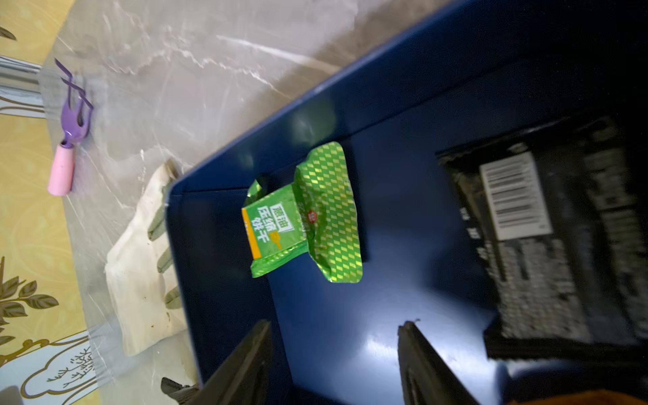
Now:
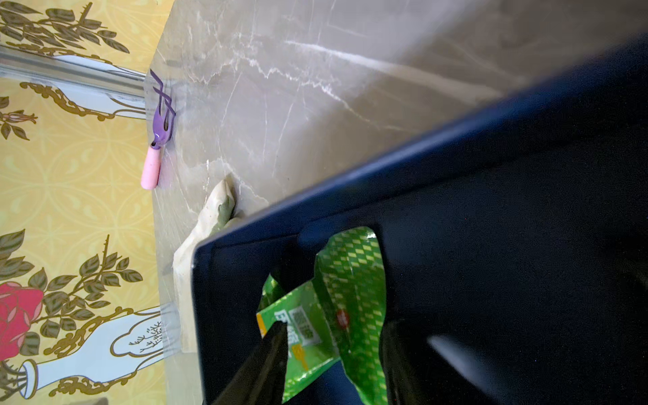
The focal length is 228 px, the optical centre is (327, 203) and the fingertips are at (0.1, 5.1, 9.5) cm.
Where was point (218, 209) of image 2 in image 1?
[162, 191]
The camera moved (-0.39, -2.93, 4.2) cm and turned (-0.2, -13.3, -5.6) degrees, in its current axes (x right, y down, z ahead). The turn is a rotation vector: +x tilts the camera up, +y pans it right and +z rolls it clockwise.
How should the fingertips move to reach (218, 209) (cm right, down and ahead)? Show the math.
Match in image 1: (162, 191)
Lens distortion: small
Corrected for the turn = (162, 191) rotated by (0.2, 13.3, 5.6) degrees = (234, 180)
Shift in y = 180 - 209 = -29 px
Pixels from centre = 180 - 203 = -23 px
Depth = (focal length · move down - pixels from centre · move ahead) / shift = (228 · (-2.93) - (-23) · 4.2) / (-29) = (-668.04 - (-96.6)) / (-29) = -571.44 / (-29) = 19.7 cm
Right of the camera = (x - centre x) · depth / focal length = (218 - 327) · 19.7 / 228 = -9.4 cm
Down from the camera = (y - centre y) · depth / focal length = (209 - 203) · 19.7 / 228 = 0.5 cm
Offset = (right, down, depth) - fingertips = (-9.4, 0.5, 19.7) - (0.1, 5.1, 9.5) = (-9.5, -4.6, 10.2) cm
Between the fingers? no
